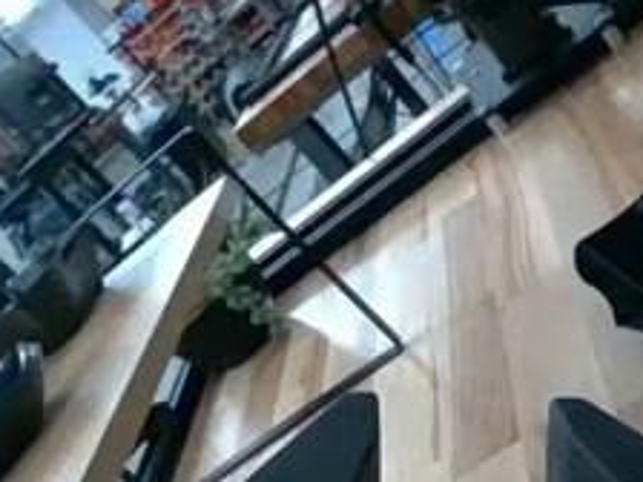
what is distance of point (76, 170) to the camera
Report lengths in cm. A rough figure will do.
385
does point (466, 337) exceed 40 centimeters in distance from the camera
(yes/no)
yes
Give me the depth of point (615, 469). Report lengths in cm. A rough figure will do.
8
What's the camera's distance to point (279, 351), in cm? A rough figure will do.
70
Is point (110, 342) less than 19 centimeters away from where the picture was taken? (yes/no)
no
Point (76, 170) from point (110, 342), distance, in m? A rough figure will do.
3.55
